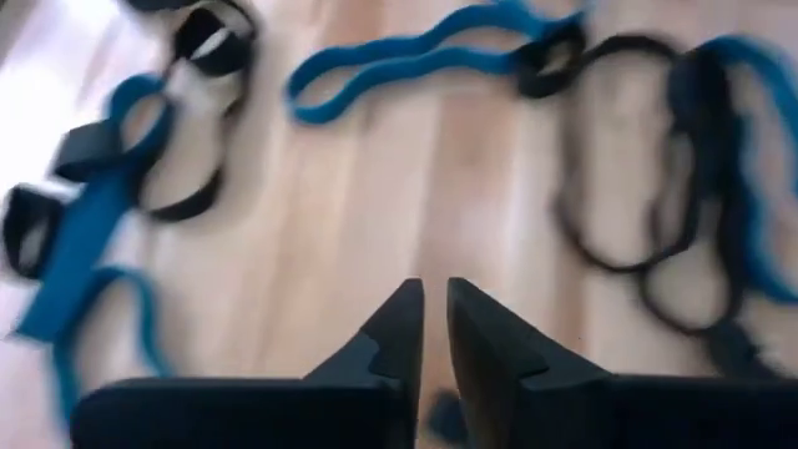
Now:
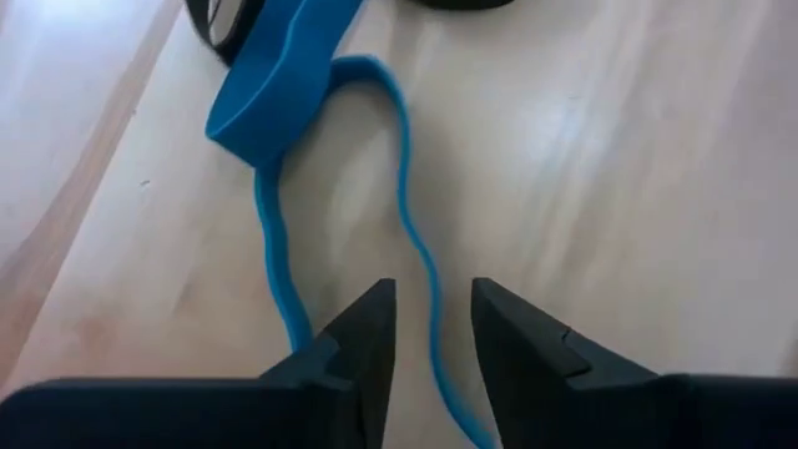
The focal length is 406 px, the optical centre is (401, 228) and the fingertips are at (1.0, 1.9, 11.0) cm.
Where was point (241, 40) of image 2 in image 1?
[41, 265]
